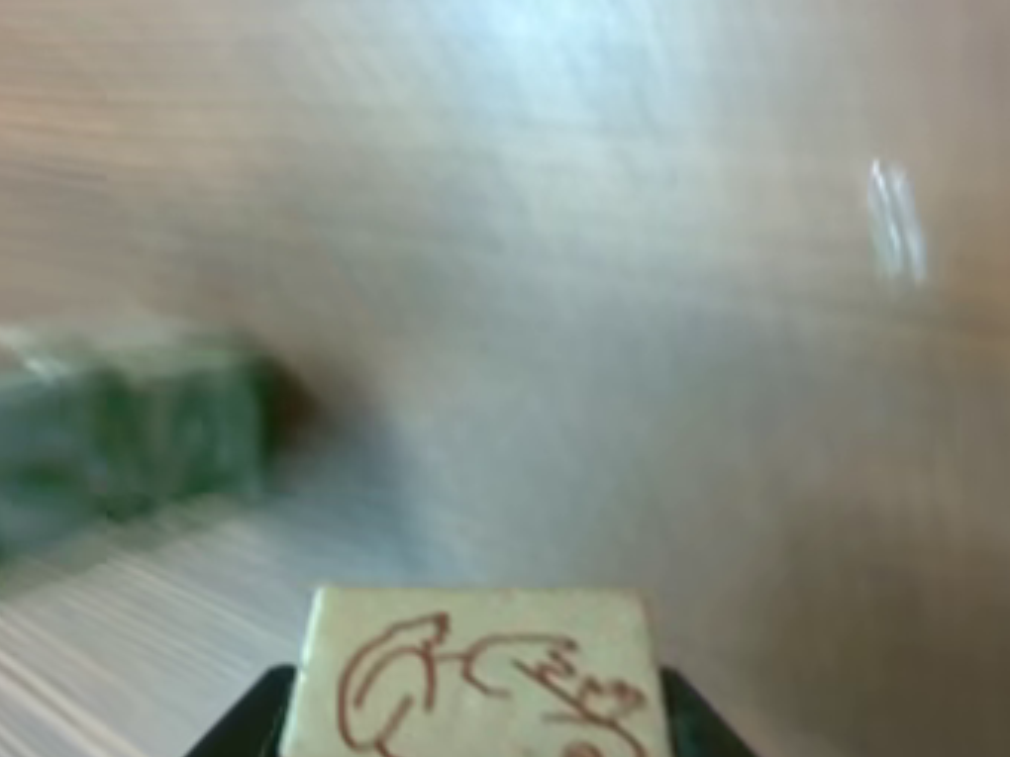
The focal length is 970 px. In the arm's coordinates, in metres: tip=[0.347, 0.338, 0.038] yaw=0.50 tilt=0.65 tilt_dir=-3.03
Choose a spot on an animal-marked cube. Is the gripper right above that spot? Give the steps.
Animal-marked cube: pixel (473, 713)
Spot straight below the gripper: (678, 556)
Offset right in the picture ≈ 0.009 m (as if seen from straight overhead; perspective puts the point's pixel left of the landing spot)
Offset up in the picture ≈ 0.010 m (as if seen from straight overhead; perspective puts the point's pixel below the landing spot)
Picture right, in the arm's axes = (cos(yaw), sin(yaw)) = (cos(0.50), sin(0.50)) = (0.878, 0.479)
Picture up, in the arm's axes = (-sin(yaw), cos(yaw)) = (-0.479, 0.878)
Move = offset right × picture right + offset up × picture up = 0.009 × (0.878, 0.479) + 0.010 × (-0.479, 0.878) = (0.003, 0.013) m
Target = tip + move = (0.347, 0.338) + (0.003, 0.013) = (0.350, 0.351) m
Distance to move = √(0.003² + 0.013²) = 0.013 m
Lined up (within 0.02 m)? 0.013 < 0.02, so yes
